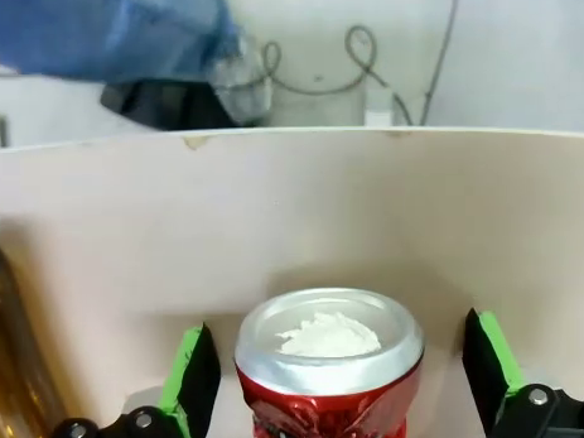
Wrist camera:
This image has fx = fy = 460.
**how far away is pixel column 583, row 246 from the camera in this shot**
The depth is 13.3 centimetres.

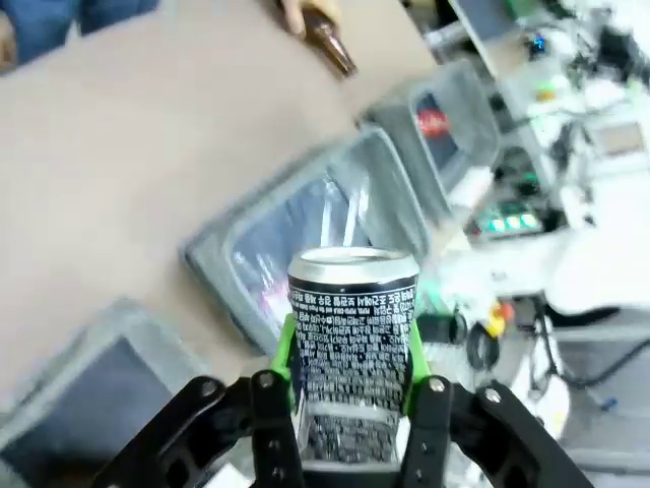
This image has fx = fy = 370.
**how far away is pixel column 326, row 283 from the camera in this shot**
The depth is 12.1 centimetres.

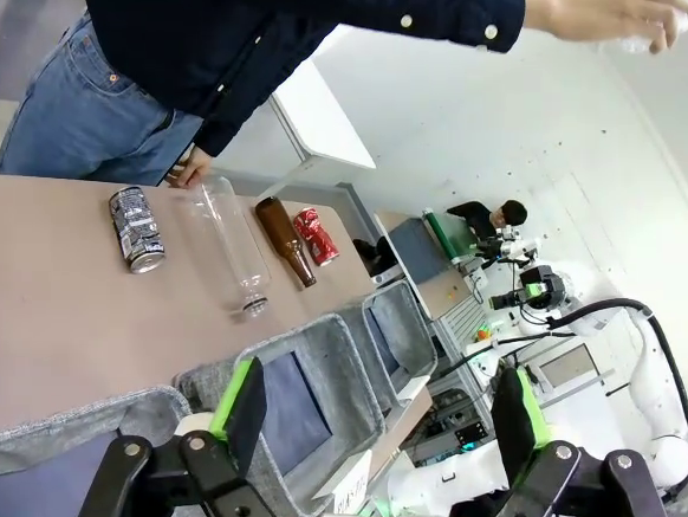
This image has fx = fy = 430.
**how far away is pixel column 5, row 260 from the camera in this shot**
The depth is 37.7 centimetres.

